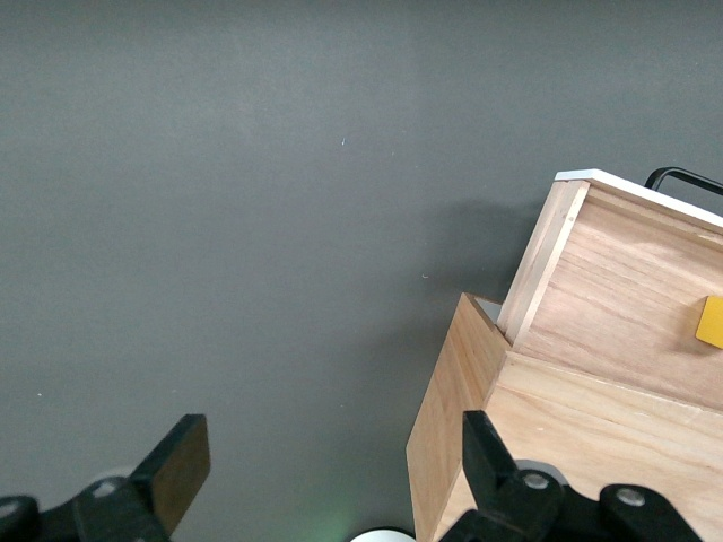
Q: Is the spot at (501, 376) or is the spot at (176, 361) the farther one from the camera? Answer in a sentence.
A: The spot at (176, 361) is further.
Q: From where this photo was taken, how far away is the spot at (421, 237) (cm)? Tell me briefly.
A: Close to 58.3 centimeters.
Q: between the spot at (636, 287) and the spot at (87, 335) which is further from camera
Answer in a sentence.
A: It would be the spot at (87, 335).
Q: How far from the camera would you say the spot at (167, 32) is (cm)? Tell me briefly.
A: 52.6 centimeters or so.
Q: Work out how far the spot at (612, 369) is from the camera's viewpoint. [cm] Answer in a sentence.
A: The depth is 48.3 centimeters.
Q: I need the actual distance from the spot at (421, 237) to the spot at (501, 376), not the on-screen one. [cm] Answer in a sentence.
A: My estimate is 23.8 centimeters.
